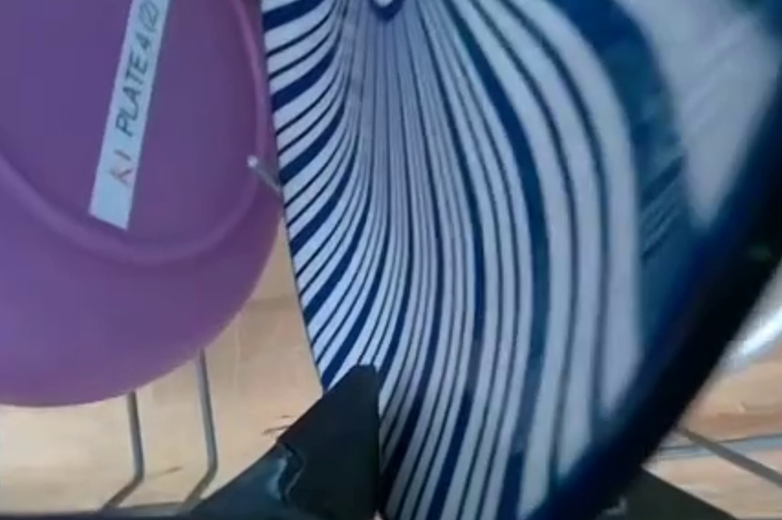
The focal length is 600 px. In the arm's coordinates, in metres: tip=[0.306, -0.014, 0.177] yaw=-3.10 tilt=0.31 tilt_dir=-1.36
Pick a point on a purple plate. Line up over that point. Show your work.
Purple plate: pixel (19, 162)
Going straight down, the gripper lands at: (411, 308)
Gap right in the image ≈ -0.092 m
Gap up in the image ≈ 0.047 m
Image right, in the arm's axes = (cos(yaw), sin(yaw)) = (cos(-3.10), sin(-3.10)) = (-0.999, -0.042)
Image up, in the arm's axes = (-sin(yaw), cos(yaw)) = (0.042, -0.999)
Move = gap right * image right + gap up * image up = -0.092 * (-0.999, -0.042) + 0.047 * (0.042, -0.999) = (0.094, -0.043) m
Target = tip + move = (0.306, -0.014) + (0.094, -0.043) = (0.400, -0.057) m
Distance to move = sqrt(0.094^2 + (-0.043)^2) = 0.103 m
Lined up to begin with (within 0.02 m)? 0.103 >= 0.02, so no
